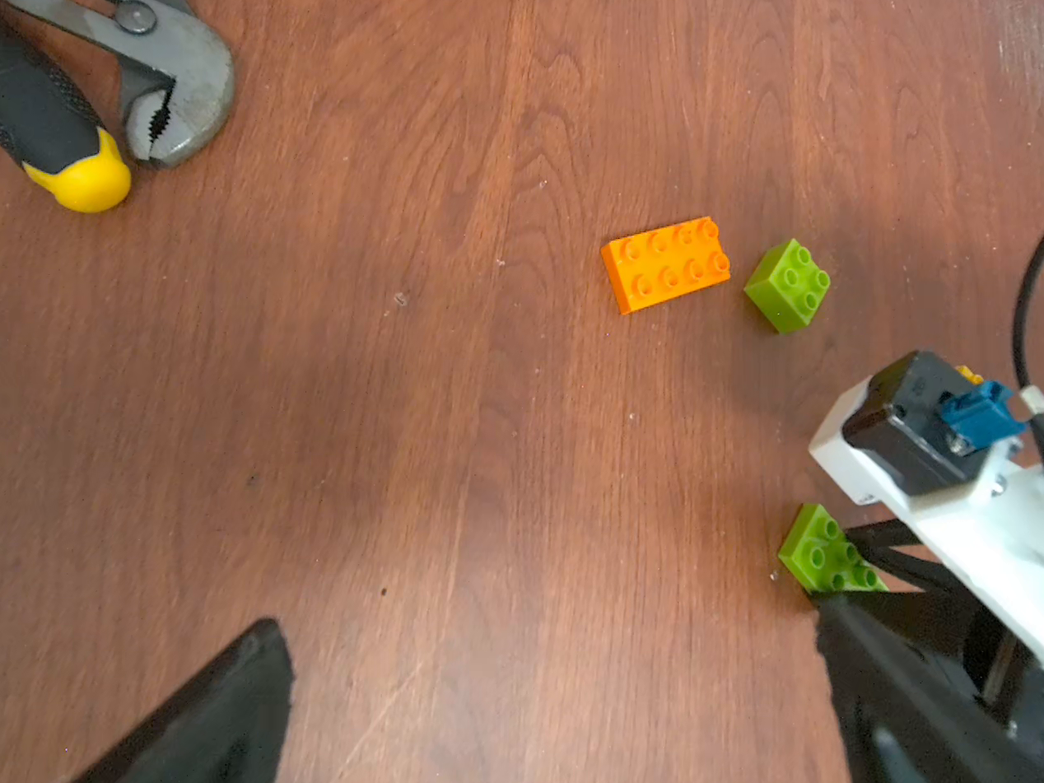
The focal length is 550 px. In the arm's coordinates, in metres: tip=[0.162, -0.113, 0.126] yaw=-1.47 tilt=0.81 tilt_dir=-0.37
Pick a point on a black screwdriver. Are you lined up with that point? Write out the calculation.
Black screwdriver: at (28, 104)
Going straight down, the gripper lands at: (417, 538)
Error right in the image ≈ -0.124 m
Error up in the image ≈ 0.122 m
Image right, in the arm's axes = (cos(yaw), sin(yaw)) = (cos(-1.47), sin(-1.47)) = (0.101, -0.995)
Image up, in the arm's axes = (-sin(yaw), cos(yaw)) = (0.995, 0.101)
Move = error right · image right + error up · image up = -0.124 · (0.101, -0.995) + 0.122 · (0.995, 0.101) = (0.109, 0.136) m
Goal = tip + move = (0.162, -0.113) + (0.109, 0.136) = (0.271, 0.023) m
Distance to move = √(0.109² + 0.136²) = 0.174 m
Lined up (within 0.02 m)? 0.174 ≥ 0.02, so no
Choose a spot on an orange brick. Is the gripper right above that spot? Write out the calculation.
Orange brick: at (665, 263)
Going straight down, the gripper lands at: (417, 538)
Error right in the image ≈ 0.112 m
Error up in the image ≈ 0.113 m
Image right, in the arm's axes = (cos(yaw), sin(yaw)) = (cos(-1.47), sin(-1.47)) = (0.101, -0.995)
Image up, in the arm's axes = (-sin(yaw), cos(yaw)) = (0.995, 0.101)
Move = error right · image right + error up · image up = 0.112 · (0.101, -0.995) + 0.113 · (0.995, 0.101) = (0.124, -0.100) m
Goal = tip + move = (0.162, -0.113) + (0.124, -0.100) = (0.286, -0.213) m
Distance to move = √(0.124² + (-0.100)²) = 0.159 m
Lined up (within 0.02 m)? 0.159 ≥ 0.02, so no
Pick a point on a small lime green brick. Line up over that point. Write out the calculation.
Small lime green brick: at (785, 286)
Going straight down, the gripper lands at: (417, 538)
Error right in the image ≈ 0.177 m
Error up in the image ≈ 0.107 m
Image right, in the arm's axes = (cos(yaw), sin(yaw)) = (cos(-1.47), sin(-1.47)) = (0.101, -0.995)
Image up, in the arm's axes = (-sin(yaw), cos(yaw)) = (0.995, 0.101)
Move = error right · image right + error up · image up = 0.177 · (0.101, -0.995) + 0.107 · (0.995, 0.101) = (0.124, -0.165) m
Goal = tip + move = (0.162, -0.113) + (0.124, -0.165) = (0.286, -0.278) m
Distance to move = √(0.124² + (-0.165)²) = 0.206 m
Lined up before moving (within 0.02 m)? 0.206 ≥ 0.02, so no
